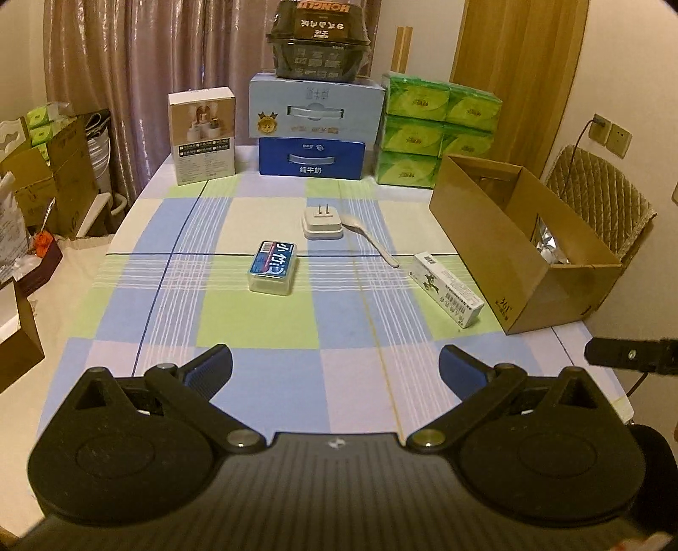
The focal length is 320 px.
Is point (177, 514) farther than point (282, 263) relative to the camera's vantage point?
No

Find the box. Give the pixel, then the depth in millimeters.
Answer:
(504, 271), 400 millimeters

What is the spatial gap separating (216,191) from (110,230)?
1055 millimetres

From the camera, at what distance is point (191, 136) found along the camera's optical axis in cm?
53.8

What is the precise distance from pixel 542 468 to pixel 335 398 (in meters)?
0.287

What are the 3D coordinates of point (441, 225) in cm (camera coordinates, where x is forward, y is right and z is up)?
(58.5, 20.2, 8.7)

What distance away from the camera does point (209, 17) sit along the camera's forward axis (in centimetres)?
101.4

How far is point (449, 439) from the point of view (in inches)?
2.31

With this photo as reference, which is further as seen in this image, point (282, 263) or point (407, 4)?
point (407, 4)

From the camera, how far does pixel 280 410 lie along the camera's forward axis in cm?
29.3

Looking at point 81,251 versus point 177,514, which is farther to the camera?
point 81,251

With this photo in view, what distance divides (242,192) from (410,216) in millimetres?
337

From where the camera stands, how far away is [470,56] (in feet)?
2.203

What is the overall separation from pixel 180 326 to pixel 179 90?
142.8cm

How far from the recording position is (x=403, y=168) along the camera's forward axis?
2.177 ft

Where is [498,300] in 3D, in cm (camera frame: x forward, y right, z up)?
(41.4, 23.4, -4.3)

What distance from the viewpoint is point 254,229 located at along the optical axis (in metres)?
0.514

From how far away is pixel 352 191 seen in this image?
65.1 centimetres
